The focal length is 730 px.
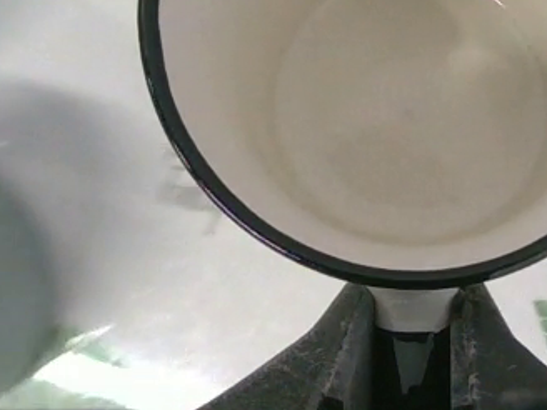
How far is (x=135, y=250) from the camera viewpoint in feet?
1.014

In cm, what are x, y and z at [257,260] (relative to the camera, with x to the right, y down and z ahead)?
(-0.5, 2.2, 29.7)

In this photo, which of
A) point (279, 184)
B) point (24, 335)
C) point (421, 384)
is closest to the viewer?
point (421, 384)

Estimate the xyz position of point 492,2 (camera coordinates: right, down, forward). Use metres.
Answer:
(0.049, -0.046, 0.158)

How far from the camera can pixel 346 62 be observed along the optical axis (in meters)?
0.167

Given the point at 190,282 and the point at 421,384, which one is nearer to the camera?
the point at 421,384

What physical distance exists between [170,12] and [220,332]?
7.54 inches

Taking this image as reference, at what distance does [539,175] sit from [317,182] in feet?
0.160

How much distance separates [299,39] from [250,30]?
0.019m

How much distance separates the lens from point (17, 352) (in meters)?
0.301

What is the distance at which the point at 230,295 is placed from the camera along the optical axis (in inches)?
11.81

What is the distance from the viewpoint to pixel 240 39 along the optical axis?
0.149m

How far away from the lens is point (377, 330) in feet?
0.393

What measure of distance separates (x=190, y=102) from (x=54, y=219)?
20.0 centimetres

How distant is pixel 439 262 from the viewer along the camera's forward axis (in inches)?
4.76

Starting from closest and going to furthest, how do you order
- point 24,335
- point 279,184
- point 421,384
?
point 421,384 → point 279,184 → point 24,335

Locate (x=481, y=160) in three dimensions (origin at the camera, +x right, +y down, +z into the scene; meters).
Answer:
(0.045, -0.010, 0.152)

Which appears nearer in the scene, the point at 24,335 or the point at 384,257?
the point at 384,257

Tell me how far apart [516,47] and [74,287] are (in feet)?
0.716

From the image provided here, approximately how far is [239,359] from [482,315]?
7.79 inches

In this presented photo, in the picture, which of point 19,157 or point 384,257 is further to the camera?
point 19,157

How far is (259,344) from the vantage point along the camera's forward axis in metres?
0.298

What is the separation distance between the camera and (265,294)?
0.297 meters
